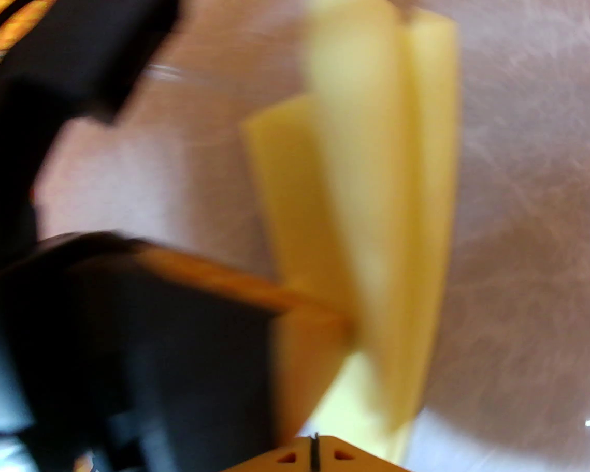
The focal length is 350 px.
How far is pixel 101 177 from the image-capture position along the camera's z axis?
0.744 feet

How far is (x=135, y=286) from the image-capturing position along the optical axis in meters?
0.062

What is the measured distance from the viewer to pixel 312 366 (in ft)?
0.275

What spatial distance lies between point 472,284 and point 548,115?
0.162 feet

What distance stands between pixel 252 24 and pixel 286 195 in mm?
76

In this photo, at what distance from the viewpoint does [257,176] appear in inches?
4.92

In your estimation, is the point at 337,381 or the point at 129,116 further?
the point at 129,116

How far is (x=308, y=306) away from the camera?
0.316ft

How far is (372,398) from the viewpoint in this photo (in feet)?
0.330

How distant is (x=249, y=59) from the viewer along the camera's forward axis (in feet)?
0.408

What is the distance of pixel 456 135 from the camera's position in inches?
3.18

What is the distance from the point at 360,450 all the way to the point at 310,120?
98mm

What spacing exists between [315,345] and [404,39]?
3.58 inches

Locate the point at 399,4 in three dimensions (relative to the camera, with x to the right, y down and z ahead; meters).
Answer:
(0.031, -0.073, 0.085)

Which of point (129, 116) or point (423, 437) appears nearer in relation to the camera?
point (423, 437)

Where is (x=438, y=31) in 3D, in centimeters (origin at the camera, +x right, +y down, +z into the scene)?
(4.0, -5.9, 7.9)

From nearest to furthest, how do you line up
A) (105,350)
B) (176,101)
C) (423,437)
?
(105,350) < (423,437) < (176,101)

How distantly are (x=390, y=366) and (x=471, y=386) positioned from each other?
0.085ft

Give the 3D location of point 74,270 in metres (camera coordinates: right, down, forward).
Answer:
(-0.047, 0.006, 0.062)

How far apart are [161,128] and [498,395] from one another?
0.185 m

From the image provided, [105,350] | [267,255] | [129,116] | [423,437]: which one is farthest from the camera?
[129,116]

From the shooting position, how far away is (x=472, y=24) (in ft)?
0.237

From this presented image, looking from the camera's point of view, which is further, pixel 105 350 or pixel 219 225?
pixel 219 225
